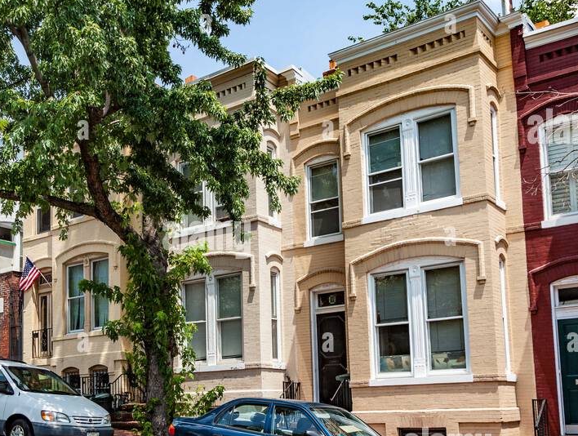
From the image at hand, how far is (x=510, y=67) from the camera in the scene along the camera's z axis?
53.7 feet

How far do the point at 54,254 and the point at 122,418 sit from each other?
241 inches

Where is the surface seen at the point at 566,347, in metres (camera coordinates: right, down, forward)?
(5.20, 2.46, 14.66)

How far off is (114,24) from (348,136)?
22.4 feet

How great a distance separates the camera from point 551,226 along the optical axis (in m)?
15.2

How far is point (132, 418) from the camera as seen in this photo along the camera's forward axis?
60.0ft

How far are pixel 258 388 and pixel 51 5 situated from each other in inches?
376

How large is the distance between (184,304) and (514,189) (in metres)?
8.35

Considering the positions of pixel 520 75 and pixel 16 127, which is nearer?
pixel 16 127

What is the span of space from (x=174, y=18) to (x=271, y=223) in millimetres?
6129

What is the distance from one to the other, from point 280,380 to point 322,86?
7012 mm

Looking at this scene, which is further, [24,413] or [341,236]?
[341,236]

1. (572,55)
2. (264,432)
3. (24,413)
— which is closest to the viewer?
(264,432)

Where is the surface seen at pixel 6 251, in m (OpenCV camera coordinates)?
(-9.38, 1.07, 24.12)

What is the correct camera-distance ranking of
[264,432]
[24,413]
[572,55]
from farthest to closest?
[572,55], [24,413], [264,432]

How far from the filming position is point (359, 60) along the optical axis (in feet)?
56.9

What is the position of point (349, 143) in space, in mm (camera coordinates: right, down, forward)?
(1299, -1636, 17060)

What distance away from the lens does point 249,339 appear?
57.2ft

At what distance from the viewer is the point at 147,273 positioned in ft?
47.1

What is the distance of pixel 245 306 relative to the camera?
1764 cm

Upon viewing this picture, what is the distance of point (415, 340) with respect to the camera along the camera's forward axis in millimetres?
15257

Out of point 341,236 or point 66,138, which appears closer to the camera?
point 66,138

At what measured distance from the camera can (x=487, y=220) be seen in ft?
48.9
